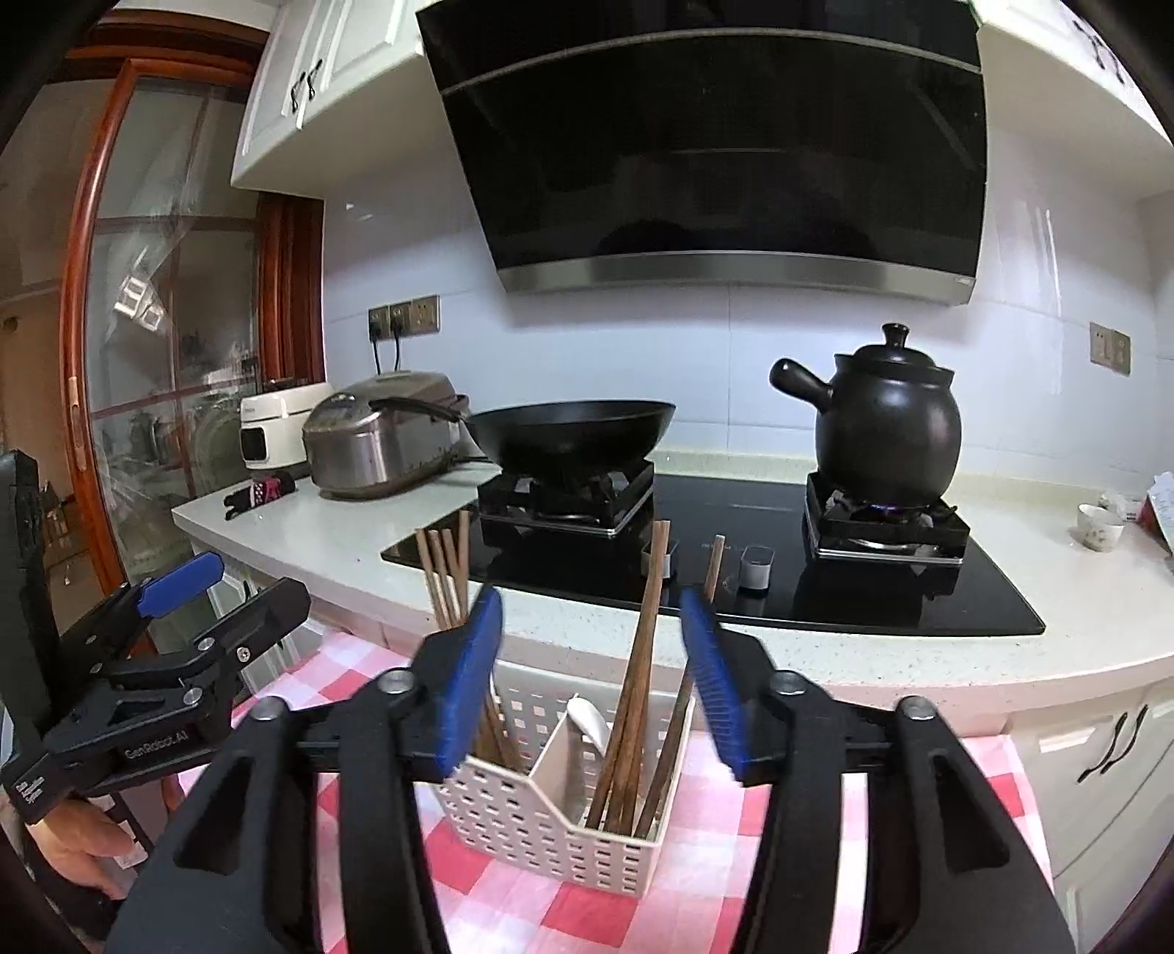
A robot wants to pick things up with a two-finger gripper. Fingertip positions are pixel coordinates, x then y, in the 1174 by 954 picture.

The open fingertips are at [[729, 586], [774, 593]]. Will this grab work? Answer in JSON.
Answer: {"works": true}

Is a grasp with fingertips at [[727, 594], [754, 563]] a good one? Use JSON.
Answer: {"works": true}

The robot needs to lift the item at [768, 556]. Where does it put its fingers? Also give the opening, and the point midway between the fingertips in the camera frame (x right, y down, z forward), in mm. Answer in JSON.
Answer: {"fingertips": [[730, 576], [779, 584]], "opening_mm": 52, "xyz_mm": [168, 97, 435]}

